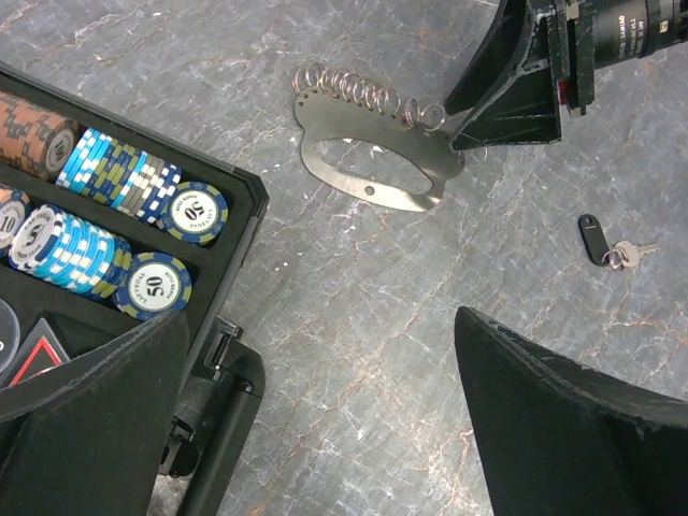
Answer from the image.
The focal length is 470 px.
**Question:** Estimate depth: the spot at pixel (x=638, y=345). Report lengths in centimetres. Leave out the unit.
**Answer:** 40.8

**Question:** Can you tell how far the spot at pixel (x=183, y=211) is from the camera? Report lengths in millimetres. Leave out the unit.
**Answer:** 275

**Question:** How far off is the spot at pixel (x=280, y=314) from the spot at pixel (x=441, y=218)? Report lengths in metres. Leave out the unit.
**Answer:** 0.154

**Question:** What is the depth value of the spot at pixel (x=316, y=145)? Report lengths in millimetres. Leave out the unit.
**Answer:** 368

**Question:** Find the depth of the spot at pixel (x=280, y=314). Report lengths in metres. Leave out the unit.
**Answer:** 0.329

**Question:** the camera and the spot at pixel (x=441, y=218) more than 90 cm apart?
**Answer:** No.

